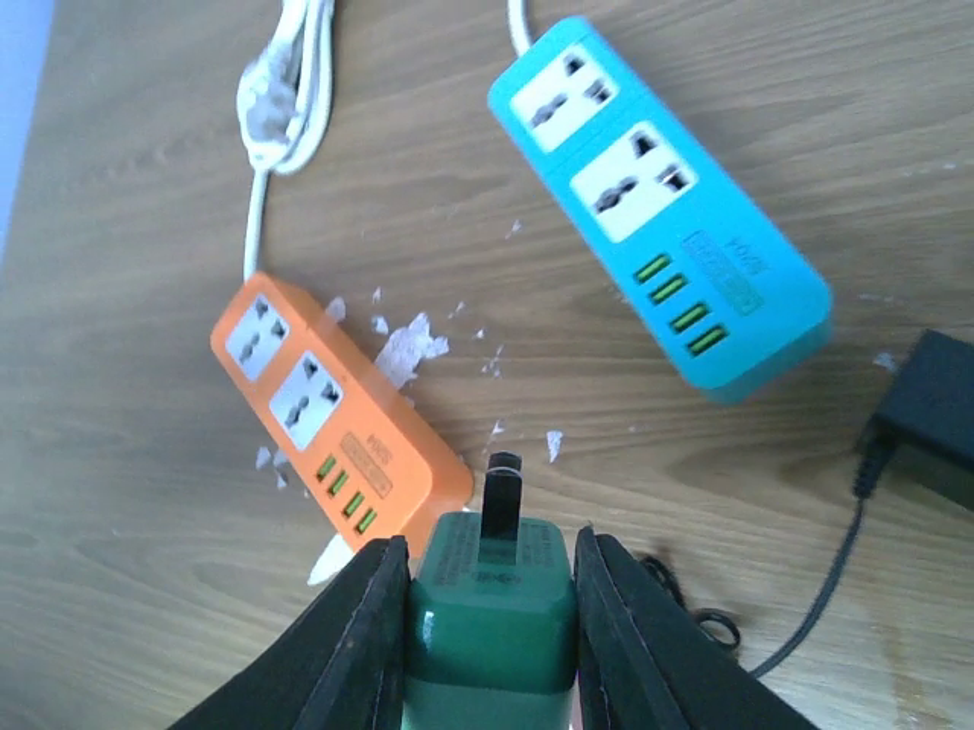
Input: A list of the two items meant to run from left to right was accidentally written right to left. Which item heads that mistaken list, the teal power strip located at (x=732, y=303) or the black plug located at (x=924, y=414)?
Output: The black plug.
Input: If the black plug were pushed sideways until it fit snugly against the teal power strip located at (x=732, y=303), which way would it travel in the photo, left or right?
Output: Left.
Input: A helper must lay a rope straight from the camera to one object. Which requires the longest rope, the black plug or the orange power strip located at (x=381, y=472)?
Output: The orange power strip.
Input: If the two objects were actually the same size, which would look smaller in the image, the black plug or the orange power strip located at (x=381, y=472)?
Output: The orange power strip.
Input: Reading the photo row by row from the bottom, which of the black plug or the teal power strip located at (x=732, y=303) would you reach first?
Output: The black plug.
